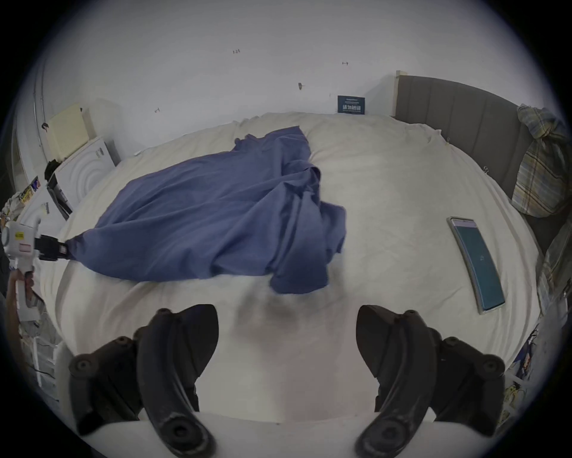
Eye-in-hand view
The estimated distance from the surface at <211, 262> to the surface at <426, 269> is 24.3 cm.
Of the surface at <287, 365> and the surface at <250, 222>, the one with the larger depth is the surface at <250, 222>.
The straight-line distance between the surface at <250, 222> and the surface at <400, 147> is 45.2 cm.
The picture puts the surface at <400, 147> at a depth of 35.7 cm.
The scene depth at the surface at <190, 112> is 81.7 cm.
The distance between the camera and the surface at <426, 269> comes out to 15.3 cm.
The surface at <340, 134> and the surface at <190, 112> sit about 99.2 cm from each other.
